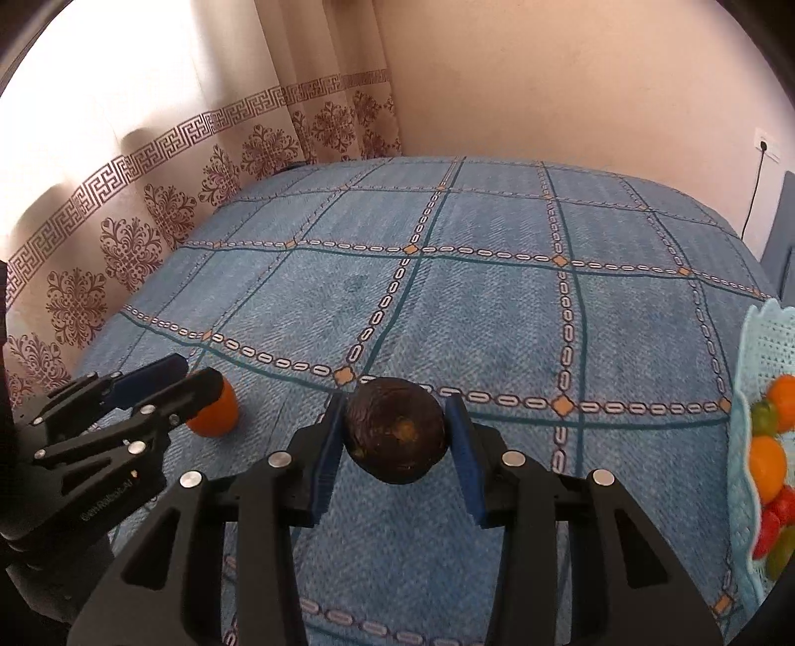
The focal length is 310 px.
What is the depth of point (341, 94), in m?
0.595
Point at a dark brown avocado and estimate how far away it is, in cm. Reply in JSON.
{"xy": [395, 430], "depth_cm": 10.1}
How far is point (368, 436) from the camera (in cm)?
10.0
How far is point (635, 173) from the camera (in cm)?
72.2
